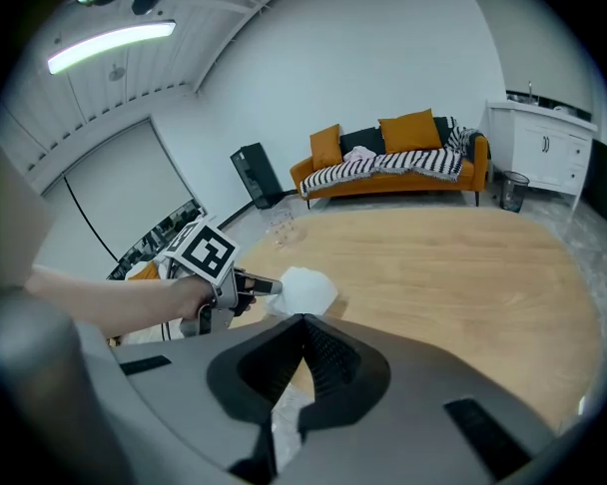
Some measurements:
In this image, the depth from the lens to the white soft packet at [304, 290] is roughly twenty-seven centimetres.
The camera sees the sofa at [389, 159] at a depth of one hundred six centimetres.
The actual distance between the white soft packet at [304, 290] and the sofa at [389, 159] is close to one hundred thirty-two centimetres.
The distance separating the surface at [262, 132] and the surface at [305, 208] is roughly one hundred forty-three centimetres.
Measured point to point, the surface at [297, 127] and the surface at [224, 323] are two hundred twenty-four centimetres apart.
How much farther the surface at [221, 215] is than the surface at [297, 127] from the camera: one hundred five centimetres.
